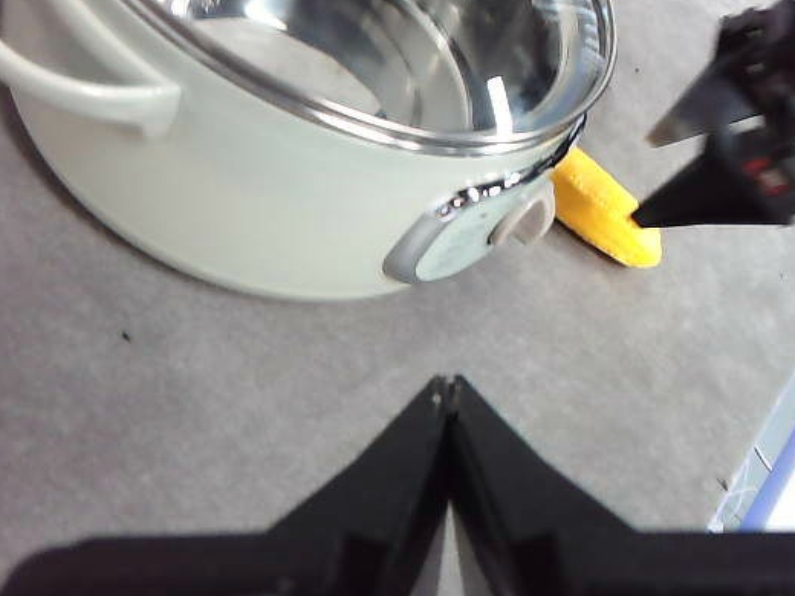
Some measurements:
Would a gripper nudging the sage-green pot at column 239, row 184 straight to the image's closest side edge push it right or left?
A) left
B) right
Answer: A) left
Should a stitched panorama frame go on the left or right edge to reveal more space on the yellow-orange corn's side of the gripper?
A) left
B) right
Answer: B) right
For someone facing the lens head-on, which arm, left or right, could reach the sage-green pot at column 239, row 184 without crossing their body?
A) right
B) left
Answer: A) right
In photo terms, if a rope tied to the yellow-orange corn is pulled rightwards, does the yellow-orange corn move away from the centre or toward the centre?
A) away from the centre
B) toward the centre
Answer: A) away from the centre
